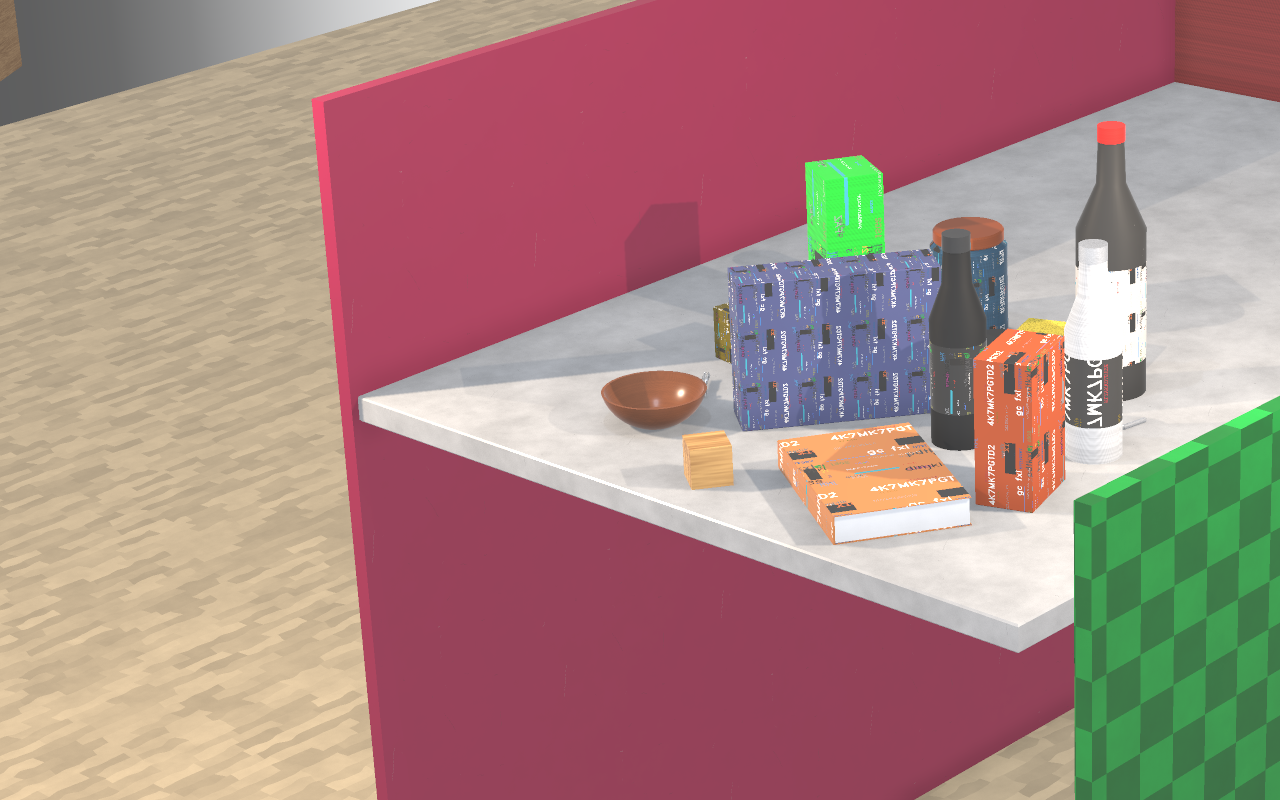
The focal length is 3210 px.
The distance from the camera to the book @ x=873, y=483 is 3.23m.
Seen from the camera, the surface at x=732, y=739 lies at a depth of 4.23m.
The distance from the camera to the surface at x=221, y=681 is 5.02m.
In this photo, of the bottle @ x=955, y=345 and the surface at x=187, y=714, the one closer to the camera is the bottle @ x=955, y=345.
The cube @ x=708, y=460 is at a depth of 3.31m.
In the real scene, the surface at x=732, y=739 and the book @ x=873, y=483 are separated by 1.07m, point to point.
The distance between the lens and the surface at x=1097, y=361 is 3.28m.
